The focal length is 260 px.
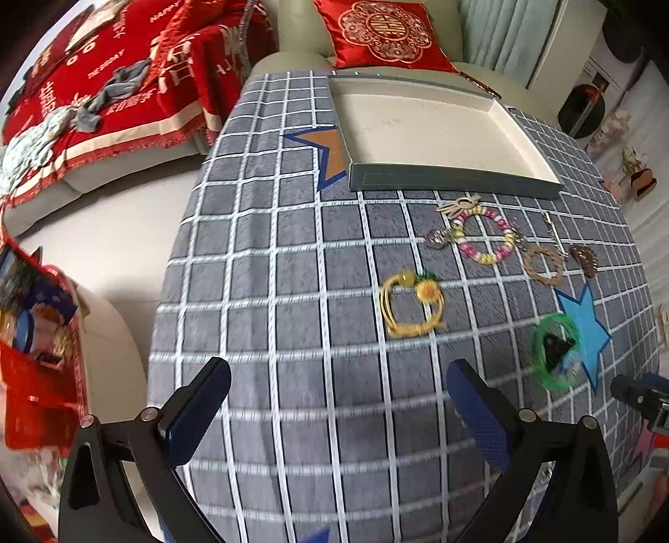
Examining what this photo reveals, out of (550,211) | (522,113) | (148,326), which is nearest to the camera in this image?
(550,211)

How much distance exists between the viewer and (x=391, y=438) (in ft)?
0.503

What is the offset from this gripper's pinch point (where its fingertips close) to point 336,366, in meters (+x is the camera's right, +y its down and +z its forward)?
(0.000, 0.021, 0.042)

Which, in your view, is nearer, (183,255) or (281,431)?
(281,431)

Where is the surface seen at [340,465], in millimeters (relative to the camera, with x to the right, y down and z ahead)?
(2, 123, 146)

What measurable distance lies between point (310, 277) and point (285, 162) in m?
0.134

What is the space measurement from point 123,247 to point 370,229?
1096mm

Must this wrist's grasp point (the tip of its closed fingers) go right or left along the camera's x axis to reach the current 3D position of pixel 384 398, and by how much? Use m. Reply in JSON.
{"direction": "right", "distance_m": 0.033}

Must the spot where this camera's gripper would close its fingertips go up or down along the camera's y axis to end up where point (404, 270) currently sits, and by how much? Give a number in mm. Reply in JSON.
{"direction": "up", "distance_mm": 46}

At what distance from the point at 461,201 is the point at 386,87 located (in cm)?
21.9

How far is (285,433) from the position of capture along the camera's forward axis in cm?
15.4

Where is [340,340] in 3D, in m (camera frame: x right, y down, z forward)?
(0.002, 0.039, 0.179)

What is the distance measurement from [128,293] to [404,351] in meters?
0.996

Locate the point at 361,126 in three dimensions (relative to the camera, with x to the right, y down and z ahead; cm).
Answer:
(2.8, -18.8, 26.4)

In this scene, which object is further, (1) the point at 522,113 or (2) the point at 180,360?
(1) the point at 522,113

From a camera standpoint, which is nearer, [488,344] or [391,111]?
[488,344]

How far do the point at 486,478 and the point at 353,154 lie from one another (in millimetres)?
326

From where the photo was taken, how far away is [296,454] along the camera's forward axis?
14.8 centimetres

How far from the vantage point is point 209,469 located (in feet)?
0.453

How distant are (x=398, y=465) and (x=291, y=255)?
179 mm

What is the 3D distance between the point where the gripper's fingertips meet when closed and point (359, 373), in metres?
0.050

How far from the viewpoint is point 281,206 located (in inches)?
8.66

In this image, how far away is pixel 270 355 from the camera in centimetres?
17.4

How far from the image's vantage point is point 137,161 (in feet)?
2.346

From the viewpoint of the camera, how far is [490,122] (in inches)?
11.92

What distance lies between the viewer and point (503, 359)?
0.174m

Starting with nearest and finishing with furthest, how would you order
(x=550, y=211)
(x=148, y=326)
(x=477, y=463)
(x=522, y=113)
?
(x=477, y=463), (x=550, y=211), (x=522, y=113), (x=148, y=326)
